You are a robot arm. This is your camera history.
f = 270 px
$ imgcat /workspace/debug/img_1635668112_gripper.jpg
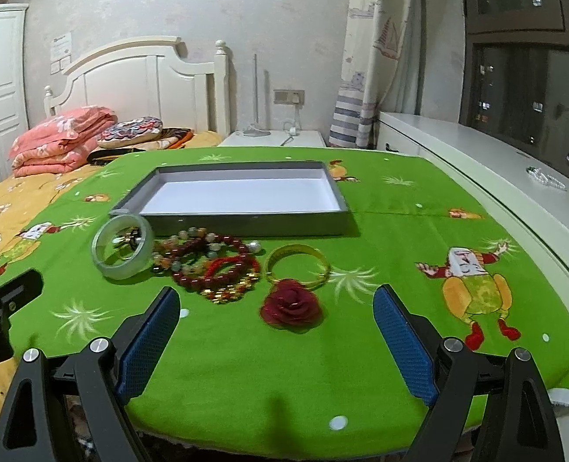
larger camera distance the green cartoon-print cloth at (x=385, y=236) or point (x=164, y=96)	point (x=164, y=96)
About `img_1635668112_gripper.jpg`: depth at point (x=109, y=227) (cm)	26.2
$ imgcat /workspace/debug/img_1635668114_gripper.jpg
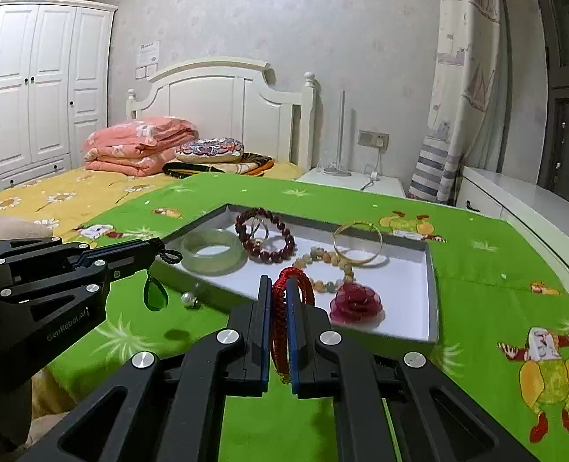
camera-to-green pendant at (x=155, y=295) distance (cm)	18.2
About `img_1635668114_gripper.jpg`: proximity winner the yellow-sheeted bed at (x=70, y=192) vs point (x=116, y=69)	yellow-sheeted bed at (x=70, y=192)
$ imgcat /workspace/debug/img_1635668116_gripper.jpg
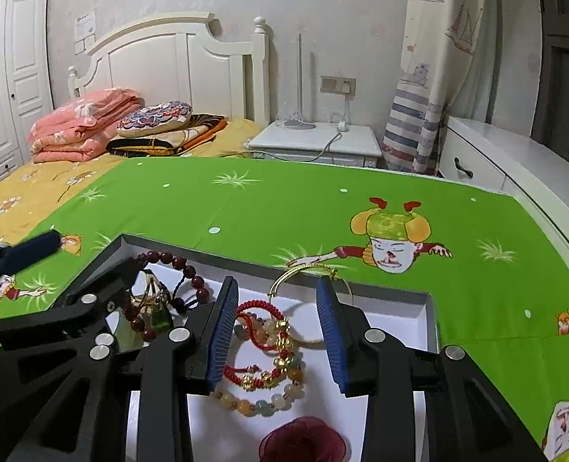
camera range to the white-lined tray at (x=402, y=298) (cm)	18.7
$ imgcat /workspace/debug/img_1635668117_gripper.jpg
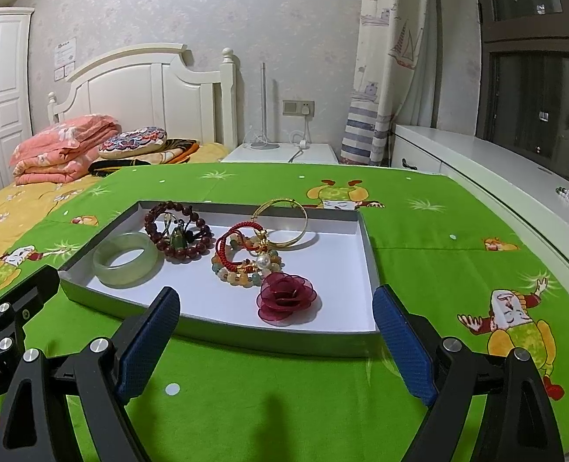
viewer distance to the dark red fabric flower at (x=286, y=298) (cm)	20.2
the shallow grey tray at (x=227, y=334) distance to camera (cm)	17.2
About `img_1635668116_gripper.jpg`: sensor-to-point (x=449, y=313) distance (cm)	19.8
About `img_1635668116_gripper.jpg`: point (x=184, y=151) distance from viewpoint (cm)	101.4
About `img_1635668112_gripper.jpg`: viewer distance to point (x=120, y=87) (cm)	132.8
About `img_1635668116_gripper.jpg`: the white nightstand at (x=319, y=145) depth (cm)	100.3
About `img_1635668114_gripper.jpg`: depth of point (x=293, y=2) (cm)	121.7
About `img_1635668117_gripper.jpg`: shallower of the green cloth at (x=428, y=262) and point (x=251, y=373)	point (x=251, y=373)
